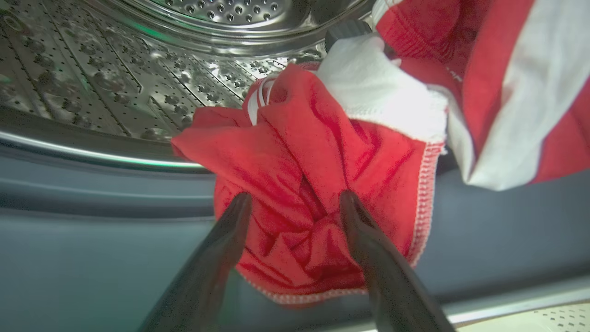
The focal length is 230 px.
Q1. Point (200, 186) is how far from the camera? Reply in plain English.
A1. Roughly 5.0 inches from the viewpoint.

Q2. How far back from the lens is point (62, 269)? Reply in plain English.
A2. Approximately 3.2 inches.

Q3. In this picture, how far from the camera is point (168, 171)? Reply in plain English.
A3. That's 4.8 inches.

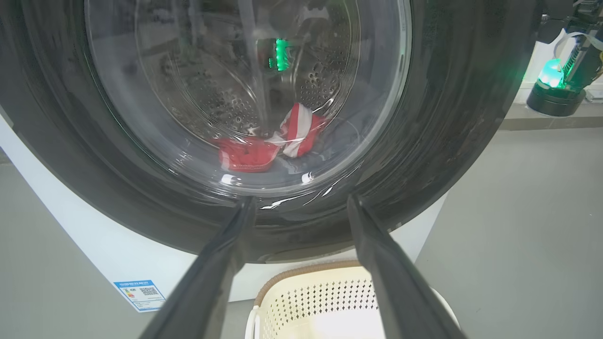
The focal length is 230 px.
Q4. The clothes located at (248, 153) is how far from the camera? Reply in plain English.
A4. Roughly 14.6 inches from the viewpoint.

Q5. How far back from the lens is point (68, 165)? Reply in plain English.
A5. Approximately 9.4 inches.

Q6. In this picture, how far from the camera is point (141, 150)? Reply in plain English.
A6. That's 11.4 inches.

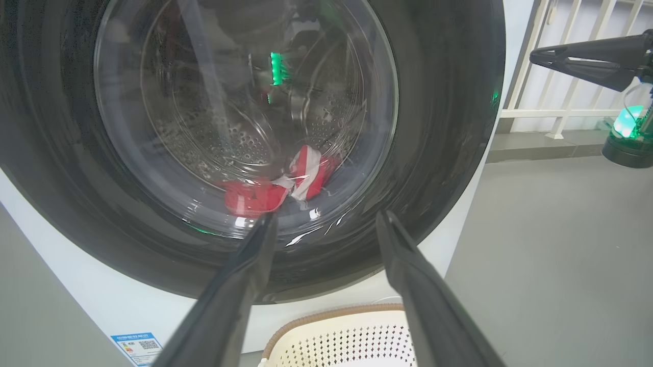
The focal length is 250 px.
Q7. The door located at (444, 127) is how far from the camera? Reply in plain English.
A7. Roughly 10.3 inches from the viewpoint.

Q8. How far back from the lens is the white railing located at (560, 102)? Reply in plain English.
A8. Approximately 54.4 inches.

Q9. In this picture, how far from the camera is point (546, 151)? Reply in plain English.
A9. That's 53.2 inches.

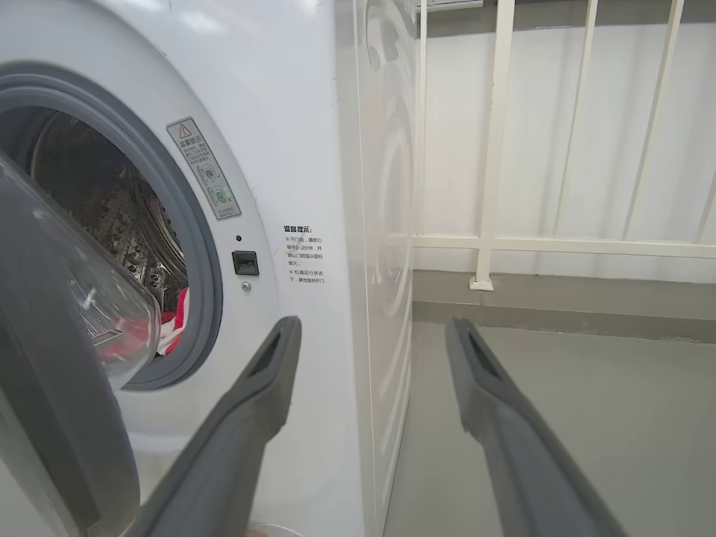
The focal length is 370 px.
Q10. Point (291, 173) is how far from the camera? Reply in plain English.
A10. Roughly 10.5 inches from the viewpoint.

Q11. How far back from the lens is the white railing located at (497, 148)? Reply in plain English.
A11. Approximately 42.8 inches.

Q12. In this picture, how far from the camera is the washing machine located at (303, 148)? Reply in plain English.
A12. That's 10.2 inches.

